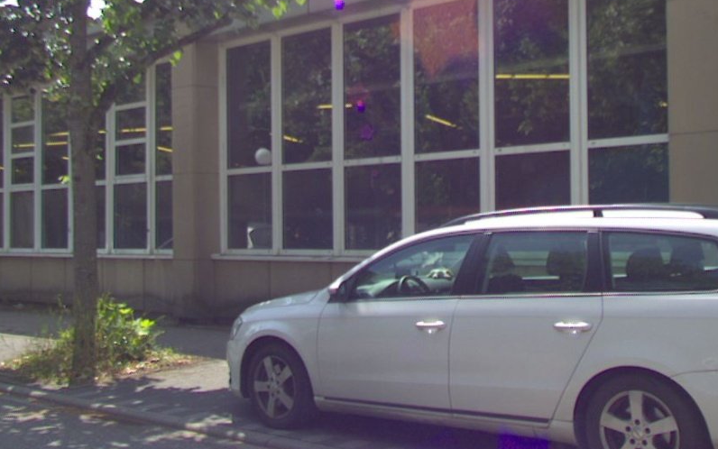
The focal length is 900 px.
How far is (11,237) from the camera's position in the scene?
697 inches

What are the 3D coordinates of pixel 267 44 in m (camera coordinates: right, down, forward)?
(-1.47, -2.83, 14.52)

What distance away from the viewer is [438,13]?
15.8 metres

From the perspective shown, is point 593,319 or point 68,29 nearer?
point 593,319

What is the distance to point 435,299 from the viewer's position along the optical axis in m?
5.55

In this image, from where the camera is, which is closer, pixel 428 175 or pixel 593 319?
pixel 593 319

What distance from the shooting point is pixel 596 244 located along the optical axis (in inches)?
200

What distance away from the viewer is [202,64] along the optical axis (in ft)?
43.1

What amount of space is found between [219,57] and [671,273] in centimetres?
974

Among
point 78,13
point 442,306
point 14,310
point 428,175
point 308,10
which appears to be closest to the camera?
point 442,306

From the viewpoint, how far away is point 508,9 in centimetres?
1670

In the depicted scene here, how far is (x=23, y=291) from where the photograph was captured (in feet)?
55.5

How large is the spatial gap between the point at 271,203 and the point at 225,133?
150 centimetres

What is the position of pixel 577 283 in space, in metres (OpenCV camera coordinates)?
(1.19, 0.31, 4.88)

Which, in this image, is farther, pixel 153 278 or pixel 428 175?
pixel 153 278

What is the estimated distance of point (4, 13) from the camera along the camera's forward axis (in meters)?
10.6

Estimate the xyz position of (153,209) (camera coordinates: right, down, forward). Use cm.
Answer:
(-329, -24, 1451)

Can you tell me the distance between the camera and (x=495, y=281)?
537cm

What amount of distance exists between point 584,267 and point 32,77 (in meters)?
8.30

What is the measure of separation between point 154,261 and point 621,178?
7461 millimetres

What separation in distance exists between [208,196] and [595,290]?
29.7 ft

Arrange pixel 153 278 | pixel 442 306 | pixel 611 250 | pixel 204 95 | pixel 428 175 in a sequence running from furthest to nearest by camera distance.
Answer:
pixel 153 278 > pixel 204 95 > pixel 428 175 > pixel 442 306 > pixel 611 250

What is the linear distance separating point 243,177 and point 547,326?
8981 mm
